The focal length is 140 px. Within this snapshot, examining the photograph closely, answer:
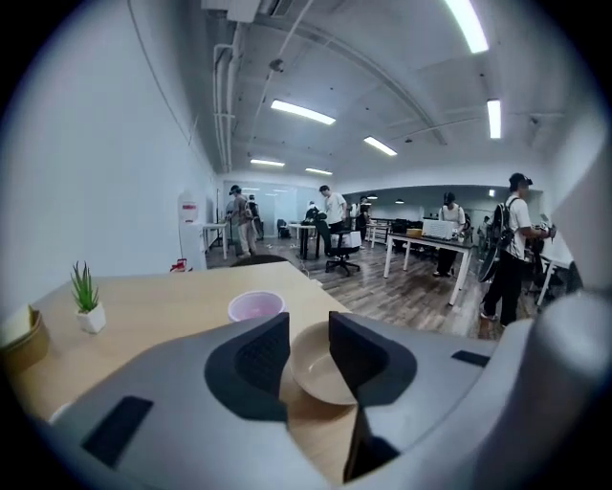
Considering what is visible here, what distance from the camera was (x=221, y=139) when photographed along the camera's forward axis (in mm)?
2627

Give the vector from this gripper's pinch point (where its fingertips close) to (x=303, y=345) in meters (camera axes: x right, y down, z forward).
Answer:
(-0.015, 0.080, 0.055)

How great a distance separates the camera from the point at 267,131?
3.79 m

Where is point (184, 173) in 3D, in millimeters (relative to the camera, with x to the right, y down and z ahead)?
(-1948, -1085, 1694)

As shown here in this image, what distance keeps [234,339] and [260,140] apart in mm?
5828

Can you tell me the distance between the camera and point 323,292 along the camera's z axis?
38.0 cm

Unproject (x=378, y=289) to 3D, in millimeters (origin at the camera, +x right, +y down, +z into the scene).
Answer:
(979, 659, 1889)

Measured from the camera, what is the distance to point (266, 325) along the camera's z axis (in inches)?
3.42

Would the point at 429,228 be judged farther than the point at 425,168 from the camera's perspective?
No

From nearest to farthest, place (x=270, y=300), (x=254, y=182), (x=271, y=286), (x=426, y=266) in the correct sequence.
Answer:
(x=270, y=300) → (x=271, y=286) → (x=426, y=266) → (x=254, y=182)

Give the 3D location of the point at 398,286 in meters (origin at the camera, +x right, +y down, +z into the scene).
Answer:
(1.343, 0.656, 1.933)

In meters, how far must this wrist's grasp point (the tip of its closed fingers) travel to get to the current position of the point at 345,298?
1.76

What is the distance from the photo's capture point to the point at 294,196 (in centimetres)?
554.8

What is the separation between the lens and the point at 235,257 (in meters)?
3.16

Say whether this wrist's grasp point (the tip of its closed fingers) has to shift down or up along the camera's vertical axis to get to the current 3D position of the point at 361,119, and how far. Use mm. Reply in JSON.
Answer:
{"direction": "up", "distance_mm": 3299}

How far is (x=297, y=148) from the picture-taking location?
16.469 feet

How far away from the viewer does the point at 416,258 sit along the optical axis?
3301 mm

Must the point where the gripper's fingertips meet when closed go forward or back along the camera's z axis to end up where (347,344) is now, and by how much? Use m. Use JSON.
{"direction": "back", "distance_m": 0.026}

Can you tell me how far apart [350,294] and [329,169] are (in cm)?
547.9

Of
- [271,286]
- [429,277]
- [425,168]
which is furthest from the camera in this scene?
[425,168]

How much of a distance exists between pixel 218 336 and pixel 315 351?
160 millimetres

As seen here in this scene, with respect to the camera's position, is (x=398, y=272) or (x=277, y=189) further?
(x=277, y=189)

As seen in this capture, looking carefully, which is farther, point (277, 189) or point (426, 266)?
point (277, 189)

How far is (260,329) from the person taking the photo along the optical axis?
0.08m

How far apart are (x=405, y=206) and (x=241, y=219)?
5132 mm

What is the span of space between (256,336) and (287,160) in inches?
244.38

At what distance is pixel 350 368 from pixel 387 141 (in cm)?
541.9
